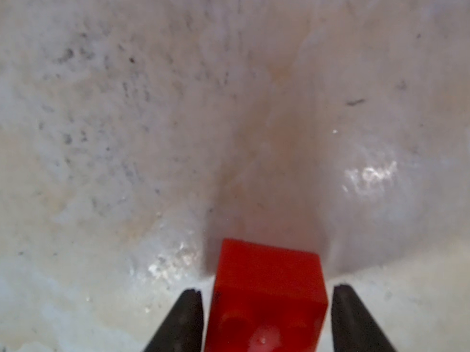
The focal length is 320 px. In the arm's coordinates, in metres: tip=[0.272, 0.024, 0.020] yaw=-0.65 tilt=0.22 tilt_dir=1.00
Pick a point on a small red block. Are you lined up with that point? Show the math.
Small red block: at (269, 278)
Where the gripper would land: (264, 317)
Error right in the picture ≈ 0.001 m
Error up in the picture ≈ 0.013 m
Picture right, in the arm's axes = (cos(yaw), sin(yaw)) = (cos(-0.65), sin(-0.65)) = (0.796, -0.605)
Picture up, in the arm's axes = (-sin(yaw), cos(yaw)) = (0.605, 0.796)
Move = error right × picture right + error up × picture up = 0.001 × (0.796, -0.605) + 0.013 × (0.605, 0.796) = (0.009, 0.010) m
Target = tip + move = (0.272, 0.024) + (0.009, 0.010) = (0.281, 0.034) m
Distance to move = √(0.009² + 0.010²) = 0.013 m
Lined up (within 0.02 m)? 0.013 < 0.02, so yes
